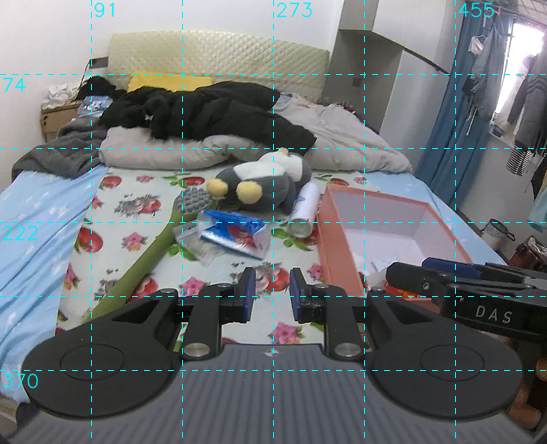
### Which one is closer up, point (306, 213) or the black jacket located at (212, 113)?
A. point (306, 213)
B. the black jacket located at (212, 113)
A. point (306, 213)

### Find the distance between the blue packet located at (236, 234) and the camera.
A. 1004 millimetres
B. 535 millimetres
B. 535 millimetres

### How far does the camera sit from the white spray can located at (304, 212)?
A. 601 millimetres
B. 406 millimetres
A. 601 millimetres

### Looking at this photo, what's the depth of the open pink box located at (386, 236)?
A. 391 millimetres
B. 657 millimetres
B. 657 millimetres

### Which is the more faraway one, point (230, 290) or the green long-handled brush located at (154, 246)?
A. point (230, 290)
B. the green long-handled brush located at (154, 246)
B. the green long-handled brush located at (154, 246)

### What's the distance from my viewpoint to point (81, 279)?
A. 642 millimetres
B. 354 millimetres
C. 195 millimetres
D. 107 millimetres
B. 354 millimetres

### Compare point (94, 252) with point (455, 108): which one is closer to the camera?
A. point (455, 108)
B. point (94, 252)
B. point (94, 252)

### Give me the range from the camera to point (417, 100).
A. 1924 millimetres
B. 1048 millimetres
A. 1924 millimetres

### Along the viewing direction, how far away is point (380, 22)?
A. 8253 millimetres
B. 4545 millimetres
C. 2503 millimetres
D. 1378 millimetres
D. 1378 millimetres

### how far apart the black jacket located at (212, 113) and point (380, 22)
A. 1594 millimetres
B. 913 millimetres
A. 1594 millimetres

